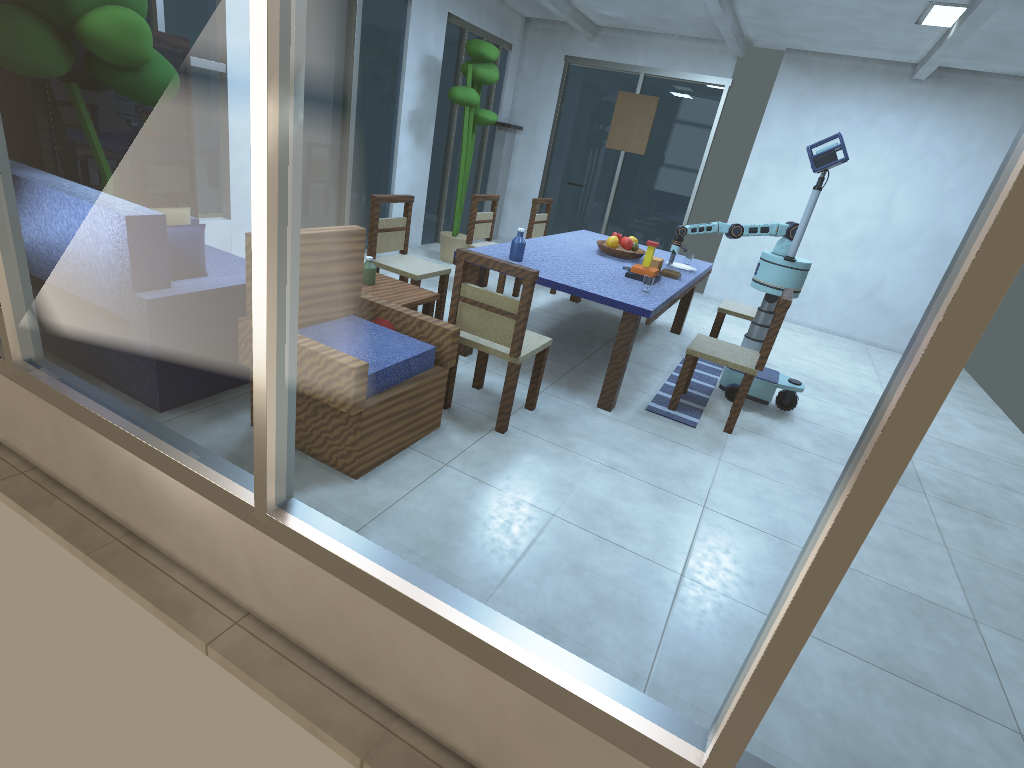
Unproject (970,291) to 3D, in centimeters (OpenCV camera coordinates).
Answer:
(59.2, -11.9, 70.9)

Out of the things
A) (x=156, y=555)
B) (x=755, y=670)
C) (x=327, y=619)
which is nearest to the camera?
(x=755, y=670)

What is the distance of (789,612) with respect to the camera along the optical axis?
3.109 feet

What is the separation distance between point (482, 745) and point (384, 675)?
32.5 centimetres

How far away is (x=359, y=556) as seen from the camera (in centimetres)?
148.8

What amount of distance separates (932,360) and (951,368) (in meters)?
0.024

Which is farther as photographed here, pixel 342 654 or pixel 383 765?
pixel 342 654

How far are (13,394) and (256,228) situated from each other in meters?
1.611

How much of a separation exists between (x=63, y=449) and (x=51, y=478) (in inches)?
8.65

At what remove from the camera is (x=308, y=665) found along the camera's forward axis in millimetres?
1649

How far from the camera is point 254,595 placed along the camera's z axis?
173.0cm

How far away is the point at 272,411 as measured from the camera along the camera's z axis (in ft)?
4.766

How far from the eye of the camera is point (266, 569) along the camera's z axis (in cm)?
165.5

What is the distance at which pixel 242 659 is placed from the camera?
1.628 meters

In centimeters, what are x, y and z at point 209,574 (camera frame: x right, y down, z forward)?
(-100.1, 63.1, 182.0)

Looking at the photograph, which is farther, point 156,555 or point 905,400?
point 156,555

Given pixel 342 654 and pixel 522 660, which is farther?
pixel 342 654

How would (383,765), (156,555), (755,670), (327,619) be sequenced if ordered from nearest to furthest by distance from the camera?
(755,670), (383,765), (327,619), (156,555)

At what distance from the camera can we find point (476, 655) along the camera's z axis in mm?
1343

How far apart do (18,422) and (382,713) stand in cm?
184.4

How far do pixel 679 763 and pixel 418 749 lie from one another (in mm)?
718

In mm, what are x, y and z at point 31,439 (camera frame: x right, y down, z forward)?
(-1871, 216, 2141)

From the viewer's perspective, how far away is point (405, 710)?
5.067 ft
